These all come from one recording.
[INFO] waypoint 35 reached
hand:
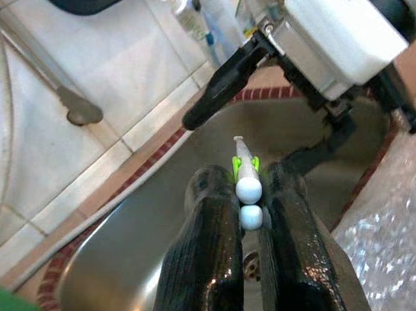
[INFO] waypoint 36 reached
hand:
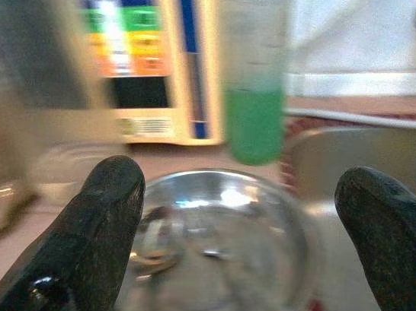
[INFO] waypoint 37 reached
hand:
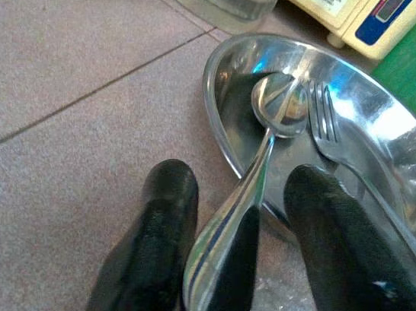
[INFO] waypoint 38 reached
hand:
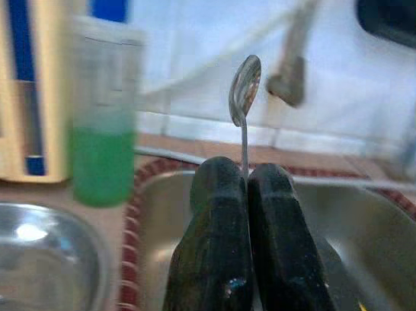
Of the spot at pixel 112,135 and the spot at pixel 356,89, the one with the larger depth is the spot at pixel 356,89.
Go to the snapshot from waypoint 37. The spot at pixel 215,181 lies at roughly 14.5 cm from the camera.
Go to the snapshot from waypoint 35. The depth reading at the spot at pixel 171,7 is 47.6 cm.
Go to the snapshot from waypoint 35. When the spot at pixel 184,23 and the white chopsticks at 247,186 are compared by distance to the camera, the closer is the white chopsticks at 247,186.
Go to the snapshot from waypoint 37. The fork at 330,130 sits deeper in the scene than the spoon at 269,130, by 2.8 cm.
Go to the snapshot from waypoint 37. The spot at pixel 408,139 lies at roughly 19.9 cm from the camera.
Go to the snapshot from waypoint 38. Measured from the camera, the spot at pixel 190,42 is 42.3 cm away.
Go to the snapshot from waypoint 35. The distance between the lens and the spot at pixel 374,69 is 10.9 cm.
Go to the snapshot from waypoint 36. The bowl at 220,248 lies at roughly 23.1 cm from the camera.
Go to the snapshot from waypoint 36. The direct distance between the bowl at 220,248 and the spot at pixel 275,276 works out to 4.8 cm.
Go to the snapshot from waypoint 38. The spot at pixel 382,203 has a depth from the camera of 46.7 cm.
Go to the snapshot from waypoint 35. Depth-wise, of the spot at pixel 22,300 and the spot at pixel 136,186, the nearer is the spot at pixel 22,300.
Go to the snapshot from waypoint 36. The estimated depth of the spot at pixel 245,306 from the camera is 18.6 cm.
